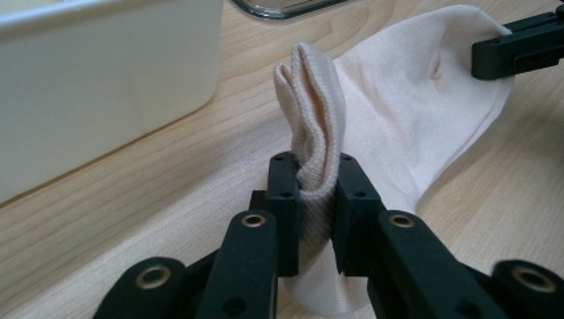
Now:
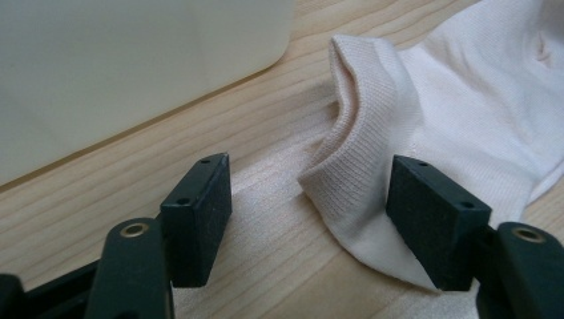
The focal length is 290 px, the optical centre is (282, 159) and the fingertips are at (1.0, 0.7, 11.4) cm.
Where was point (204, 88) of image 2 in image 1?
[141, 130]
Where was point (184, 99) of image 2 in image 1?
[123, 140]
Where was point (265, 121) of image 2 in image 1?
[197, 156]
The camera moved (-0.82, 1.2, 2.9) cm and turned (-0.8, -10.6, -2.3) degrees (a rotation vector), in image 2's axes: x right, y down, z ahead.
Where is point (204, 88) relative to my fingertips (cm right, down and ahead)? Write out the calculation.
Same point in image 1: (141, 130)
Lens distortion: small
With the camera's turn undone = (141, 130) rotated by (0.8, 10.6, 2.3) degrees = (204, 124)
Disparity in y = 124 - 88 = 36 px
Pixels from centre = 124 - 159 = -35 px
Depth = (focal length · move down - pixels from centre · move ahead) / disparity = (290 · 1.2 - (-35) · 2.9) / 36 = (348 - (-101.5)) / 36 = 449.5 / 36 = 12.5 cm
Right of the camera = (x - centre x) · depth / focal length = (204 - 282) · 12.5 / 290 = -3.4 cm
Down from the camera = (y - centre y) · depth / focal length = (88 - 159) · 12.5 / 290 = -3.1 cm
Offset = (right, down, depth) - fingertips = (-3.4, -3.1, 12.5) - (1.0, 0.7, 11.4) = (-4.4, -3.8, 1.1) cm
Between the fingers? no
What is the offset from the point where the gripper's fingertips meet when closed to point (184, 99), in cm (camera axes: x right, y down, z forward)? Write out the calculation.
Same point in image 1: (123, 140)
Lens distortion: small
With the camera's turn undone = (123, 140) rotated by (0.8, 10.6, 2.3) degrees = (188, 133)
Disparity in y = 133 - 99 = 34 px
Pixels from centre = 133 - 159 = -26 px
Depth = (focal length · move down - pixels from centre · move ahead) / disparity = (290 · 1.2 - (-26) · 2.9) / 34 = (348 - (-75.4)) / 34 = 423.4 / 34 = 12.5 cm
Right of the camera = (x - centre x) · depth / focal length = (184 - 282) · 12.5 / 290 = -4.2 cm
Down from the camera = (y - centre y) · depth / focal length = (99 - 159) · 12.5 / 290 = -2.6 cm
Offset = (right, down, depth) - fingertips = (-4.2, -2.6, 12.5) - (1.0, 0.7, 11.4) = (-5.2, -3.3, 1.1) cm
Between the fingers? no
